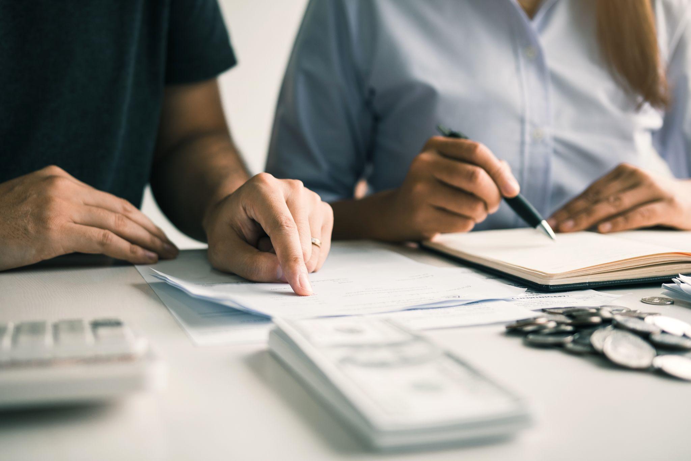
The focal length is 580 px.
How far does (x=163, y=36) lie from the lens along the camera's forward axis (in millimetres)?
1006

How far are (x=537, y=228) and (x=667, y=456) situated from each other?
1.82 feet

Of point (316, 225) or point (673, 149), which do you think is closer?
point (316, 225)

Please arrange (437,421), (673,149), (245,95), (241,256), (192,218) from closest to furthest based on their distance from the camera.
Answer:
(437,421) < (241,256) < (192,218) < (673,149) < (245,95)

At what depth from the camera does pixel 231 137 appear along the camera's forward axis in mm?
1057

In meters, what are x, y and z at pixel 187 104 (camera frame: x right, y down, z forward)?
(-0.30, -0.24, 1.08)

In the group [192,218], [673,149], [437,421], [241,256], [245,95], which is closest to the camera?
[437,421]

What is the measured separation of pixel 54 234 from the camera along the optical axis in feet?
2.11

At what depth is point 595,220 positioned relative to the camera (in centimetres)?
88

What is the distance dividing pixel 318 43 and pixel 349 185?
29 cm

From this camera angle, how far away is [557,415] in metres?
0.33

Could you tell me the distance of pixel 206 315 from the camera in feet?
1.67

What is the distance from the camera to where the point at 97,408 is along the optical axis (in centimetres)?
32

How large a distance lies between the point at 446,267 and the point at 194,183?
0.47 meters

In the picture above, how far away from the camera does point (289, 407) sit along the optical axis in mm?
342

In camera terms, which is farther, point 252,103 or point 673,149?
point 252,103

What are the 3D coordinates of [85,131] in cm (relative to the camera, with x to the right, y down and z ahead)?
(-45, -17, 99)

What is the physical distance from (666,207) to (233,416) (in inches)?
31.8

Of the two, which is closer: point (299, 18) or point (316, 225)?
point (316, 225)

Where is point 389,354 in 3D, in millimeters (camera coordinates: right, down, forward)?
(27, 76, 355)

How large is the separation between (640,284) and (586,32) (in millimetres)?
685

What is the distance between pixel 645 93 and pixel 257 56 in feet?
5.50

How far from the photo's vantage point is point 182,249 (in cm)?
84
